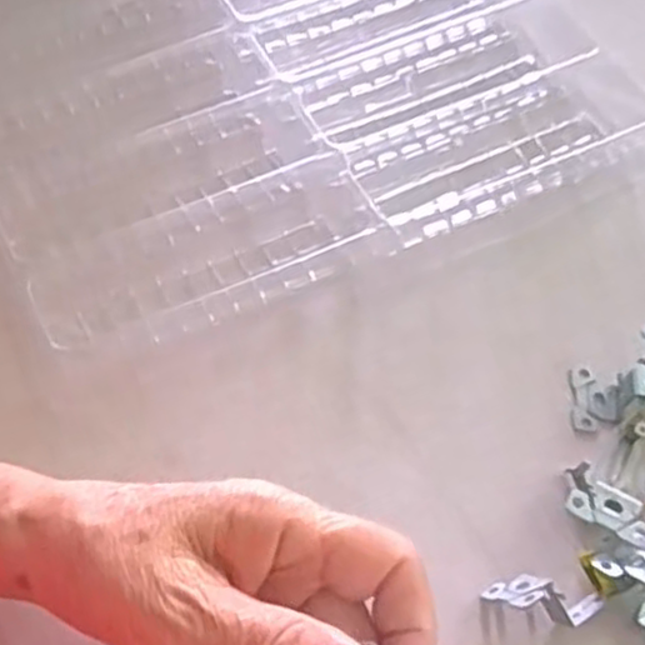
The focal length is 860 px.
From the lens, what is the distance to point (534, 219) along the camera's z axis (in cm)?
46.9

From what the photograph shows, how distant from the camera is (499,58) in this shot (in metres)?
0.53

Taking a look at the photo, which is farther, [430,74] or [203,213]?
[430,74]

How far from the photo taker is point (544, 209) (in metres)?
0.47

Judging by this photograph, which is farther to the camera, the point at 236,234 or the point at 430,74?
the point at 430,74

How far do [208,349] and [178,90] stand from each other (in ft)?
0.58

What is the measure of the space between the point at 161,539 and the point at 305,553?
0.04 m

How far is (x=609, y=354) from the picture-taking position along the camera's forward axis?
1.395 ft

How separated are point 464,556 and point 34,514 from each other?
0.18 meters

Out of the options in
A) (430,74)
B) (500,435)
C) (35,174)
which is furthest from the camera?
(430,74)

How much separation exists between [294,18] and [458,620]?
1.154 ft

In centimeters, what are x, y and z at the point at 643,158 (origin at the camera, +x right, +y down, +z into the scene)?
(16.7, -8.6, 49.5)

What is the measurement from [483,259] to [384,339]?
0.238 ft

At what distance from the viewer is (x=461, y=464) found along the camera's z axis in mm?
391

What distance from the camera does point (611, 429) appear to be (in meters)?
0.41

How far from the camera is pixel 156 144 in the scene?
0.46m

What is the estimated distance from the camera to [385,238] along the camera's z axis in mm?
448

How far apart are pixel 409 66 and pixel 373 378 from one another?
0.658 feet

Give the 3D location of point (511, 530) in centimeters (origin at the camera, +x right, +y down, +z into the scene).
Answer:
(7.8, 8.9, 37.7)

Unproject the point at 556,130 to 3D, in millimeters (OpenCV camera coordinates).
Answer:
(124, -103, 499)

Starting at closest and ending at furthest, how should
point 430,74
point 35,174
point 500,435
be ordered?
1. point 500,435
2. point 35,174
3. point 430,74

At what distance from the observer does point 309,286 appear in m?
0.43

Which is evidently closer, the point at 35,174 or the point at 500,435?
the point at 500,435
